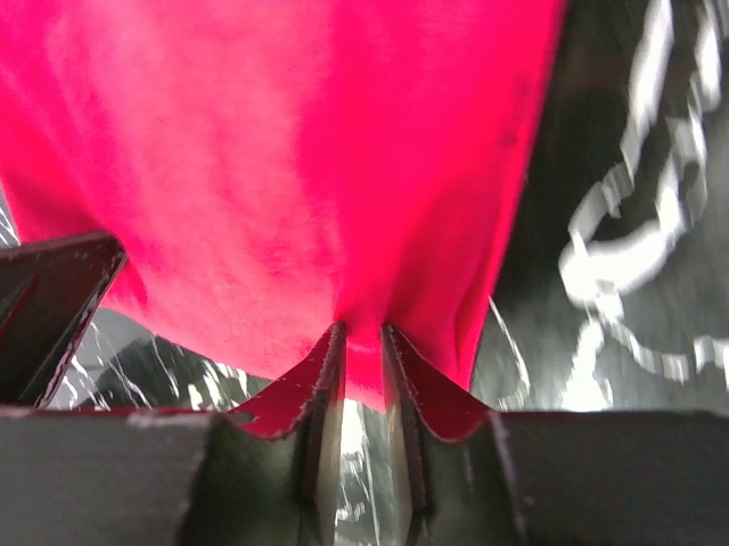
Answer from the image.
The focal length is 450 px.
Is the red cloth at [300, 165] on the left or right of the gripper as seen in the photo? Left
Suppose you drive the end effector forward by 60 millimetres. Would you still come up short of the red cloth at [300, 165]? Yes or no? No
